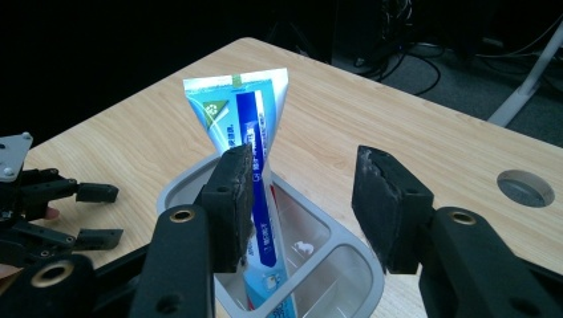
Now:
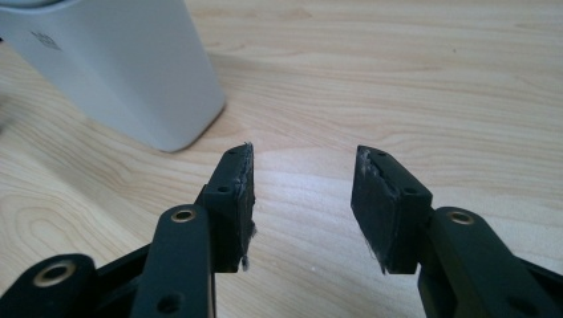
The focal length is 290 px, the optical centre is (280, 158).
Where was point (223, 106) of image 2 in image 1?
out of view
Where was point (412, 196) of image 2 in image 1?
on the gripper
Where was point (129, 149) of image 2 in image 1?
out of view
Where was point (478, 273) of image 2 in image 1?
on the gripper
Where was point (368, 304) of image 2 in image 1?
out of view
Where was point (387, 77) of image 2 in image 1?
out of view
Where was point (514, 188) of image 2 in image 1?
out of view
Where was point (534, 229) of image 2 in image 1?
out of view
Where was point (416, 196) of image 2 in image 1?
on the gripper
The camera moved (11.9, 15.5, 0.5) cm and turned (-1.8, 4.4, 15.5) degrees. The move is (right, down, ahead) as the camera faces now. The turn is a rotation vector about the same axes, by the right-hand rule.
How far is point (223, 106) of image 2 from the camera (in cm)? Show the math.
Same point in image 1: out of view, so can't triangulate
Depth ≈ 23.6 cm
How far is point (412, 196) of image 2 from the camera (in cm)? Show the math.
Same point in image 1: it moves with the camera, so can't triangulate
Depth ≈ 7.2 cm
